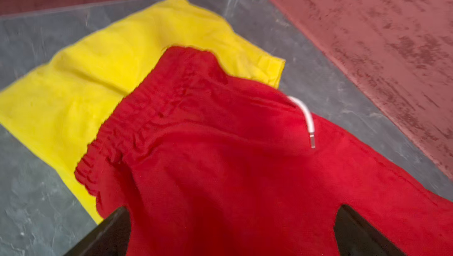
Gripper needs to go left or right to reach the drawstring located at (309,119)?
Right, that's it.
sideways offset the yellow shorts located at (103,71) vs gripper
I'd say 15.8 cm left.
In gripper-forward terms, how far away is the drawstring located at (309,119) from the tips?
Looks like 15.5 cm.
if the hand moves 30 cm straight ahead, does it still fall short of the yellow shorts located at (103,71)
No.
